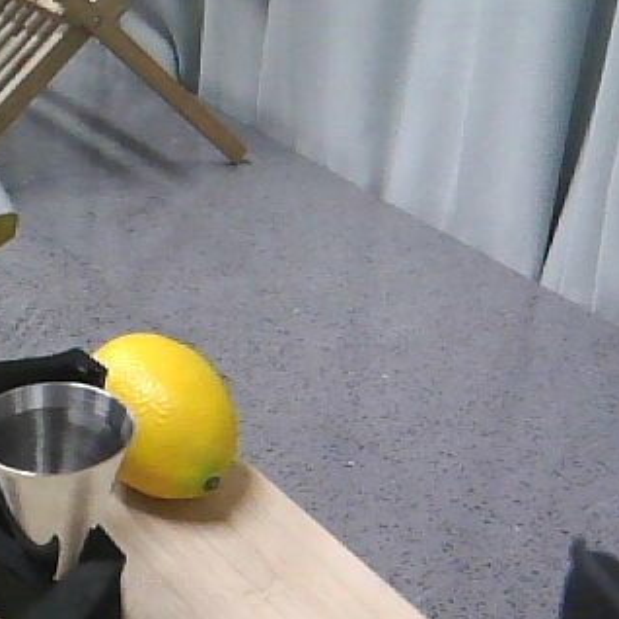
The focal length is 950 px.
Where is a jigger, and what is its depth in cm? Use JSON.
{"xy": [51, 442], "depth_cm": 29.8}
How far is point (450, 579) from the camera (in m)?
0.440
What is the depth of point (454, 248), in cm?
77.5
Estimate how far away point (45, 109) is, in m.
0.954
